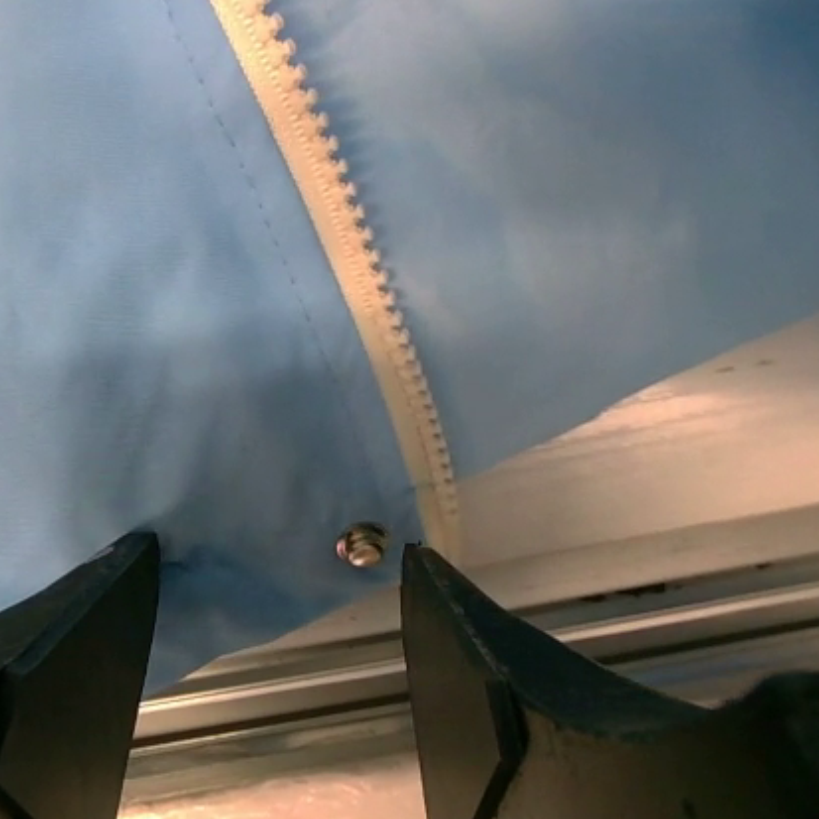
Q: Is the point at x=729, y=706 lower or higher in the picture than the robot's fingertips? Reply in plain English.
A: The point at x=729, y=706 is lower in the picture.
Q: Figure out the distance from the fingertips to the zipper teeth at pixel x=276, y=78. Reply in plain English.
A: Distance from the claw tips to the zipper teeth at pixel x=276, y=78 is estimated at 3.3 inches.
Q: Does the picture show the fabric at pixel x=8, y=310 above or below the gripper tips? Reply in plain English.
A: The fabric at pixel x=8, y=310 appears above the gripper tips in the picture.
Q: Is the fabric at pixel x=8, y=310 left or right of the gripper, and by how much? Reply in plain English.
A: The lateral shift required before the jaws line up with the fabric at pixel x=8, y=310 is 1.7 inches to the left.
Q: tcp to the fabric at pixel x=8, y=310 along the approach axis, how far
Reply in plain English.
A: Looking down the gripper's axis, the fingertips are behind the fabric at pixel x=8, y=310 by 0.8 inches.
